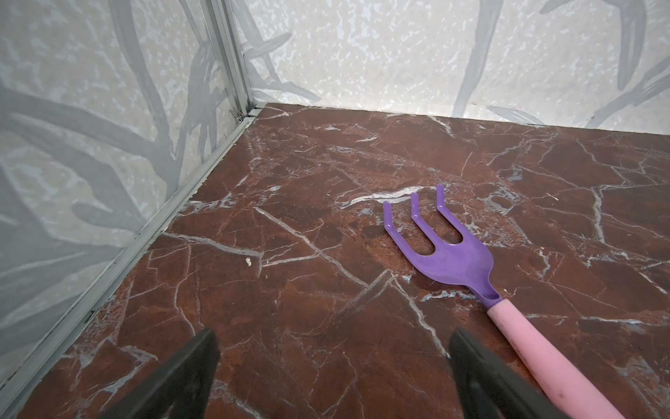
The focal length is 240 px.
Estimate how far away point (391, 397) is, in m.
0.146
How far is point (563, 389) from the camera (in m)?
0.133
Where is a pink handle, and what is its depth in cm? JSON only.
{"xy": [566, 386], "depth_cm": 13.3}
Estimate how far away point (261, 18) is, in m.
0.368
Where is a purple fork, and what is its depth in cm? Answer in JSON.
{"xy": [459, 264], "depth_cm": 19.4}
